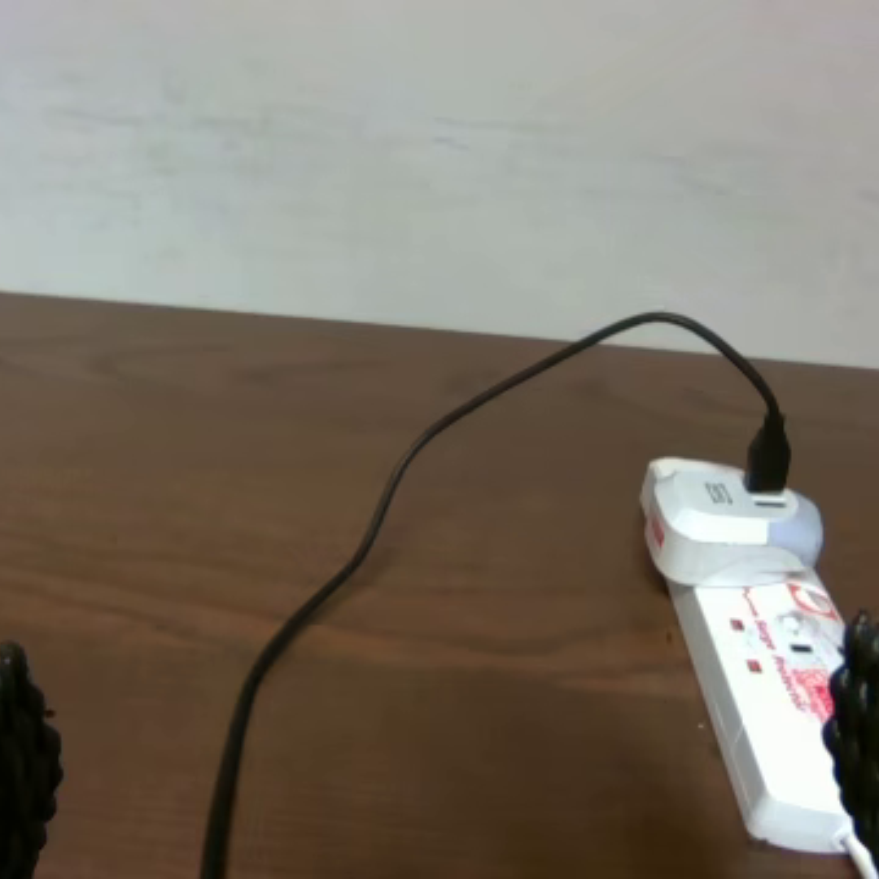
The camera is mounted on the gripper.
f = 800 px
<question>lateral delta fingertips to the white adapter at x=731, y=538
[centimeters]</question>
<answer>Just about 12.6 centimeters right.</answer>
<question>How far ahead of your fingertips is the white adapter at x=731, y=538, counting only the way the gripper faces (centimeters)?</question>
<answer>About 20.8 centimeters, forward only.</answer>
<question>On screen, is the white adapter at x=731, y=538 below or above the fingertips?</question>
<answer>The white adapter at x=731, y=538 appears above the fingertips in the picture.</answer>
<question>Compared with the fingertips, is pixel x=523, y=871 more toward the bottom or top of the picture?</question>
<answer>Pixel x=523, y=871 is nearer the bottom of the picture than the fingertips.</answer>
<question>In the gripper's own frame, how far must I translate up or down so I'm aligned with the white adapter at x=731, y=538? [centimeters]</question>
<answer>The gripper should go 10.2 centimeters down.</answer>
